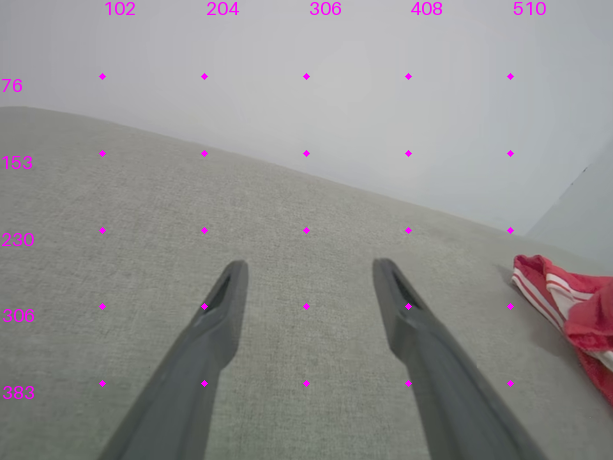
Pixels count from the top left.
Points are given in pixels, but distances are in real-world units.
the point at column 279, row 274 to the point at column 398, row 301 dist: 16.5 centimeters
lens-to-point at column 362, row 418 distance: 17.9 centimeters
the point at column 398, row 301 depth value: 8.3 centimeters
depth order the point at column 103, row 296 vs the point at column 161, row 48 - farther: the point at column 161, row 48
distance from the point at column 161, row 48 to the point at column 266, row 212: 36.1 centimeters
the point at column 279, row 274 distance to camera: 24.1 centimeters
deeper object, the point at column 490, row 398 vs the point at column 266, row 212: the point at column 266, row 212
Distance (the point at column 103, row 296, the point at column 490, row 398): 20.1 centimeters
